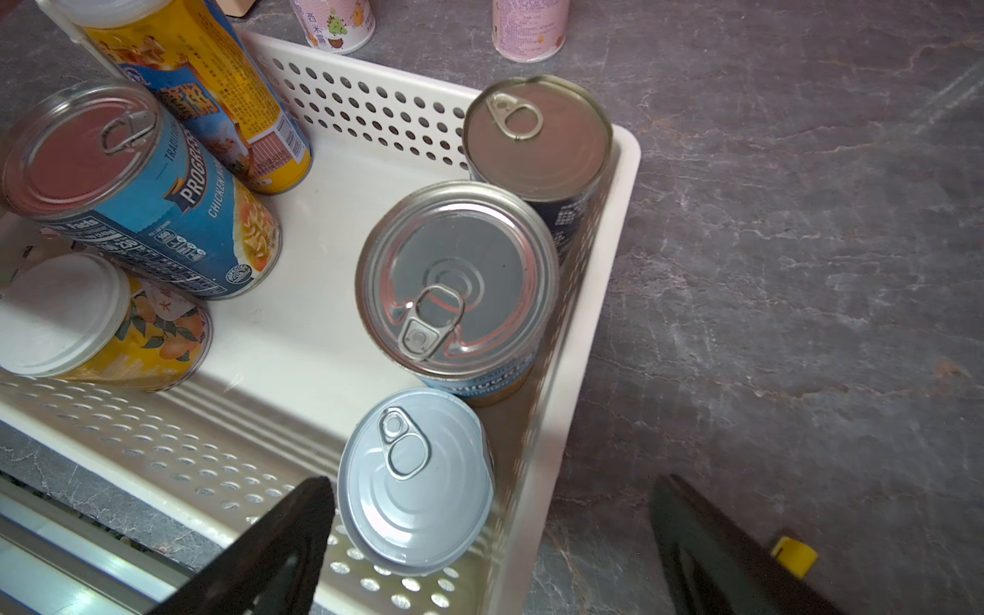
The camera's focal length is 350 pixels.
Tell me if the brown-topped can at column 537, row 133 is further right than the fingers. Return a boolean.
True
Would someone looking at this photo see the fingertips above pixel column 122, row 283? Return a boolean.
False.
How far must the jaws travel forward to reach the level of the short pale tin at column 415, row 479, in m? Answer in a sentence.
Depth-wise, along the approach, the short pale tin at column 415, row 479 lies in front of the fingers by 0.048 m.
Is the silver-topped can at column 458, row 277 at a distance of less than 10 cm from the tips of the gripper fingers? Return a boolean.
True
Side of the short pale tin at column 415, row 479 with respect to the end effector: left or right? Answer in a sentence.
In the photo, the short pale tin at column 415, row 479 is found to the left of the gripper.
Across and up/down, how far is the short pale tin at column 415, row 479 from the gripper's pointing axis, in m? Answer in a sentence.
The sideways and vertical offset from the gripper's axis to the short pale tin at column 415, row 479 is 0.034 m left and 0.055 m down.
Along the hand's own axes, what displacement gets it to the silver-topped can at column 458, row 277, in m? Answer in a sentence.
Measured from the fingertips in the gripper's own frame, the silver-topped can at column 458, row 277 lies 0.013 m left, 0.030 m up and 0.075 m forward.
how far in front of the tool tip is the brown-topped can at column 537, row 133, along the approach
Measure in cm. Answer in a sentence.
Looking down the gripper's axis, the fingertips are behind the brown-topped can at column 537, row 133 by 12.7 cm.
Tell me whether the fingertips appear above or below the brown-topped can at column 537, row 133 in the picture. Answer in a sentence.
In the picture, the fingertips are below the brown-topped can at column 537, row 133.
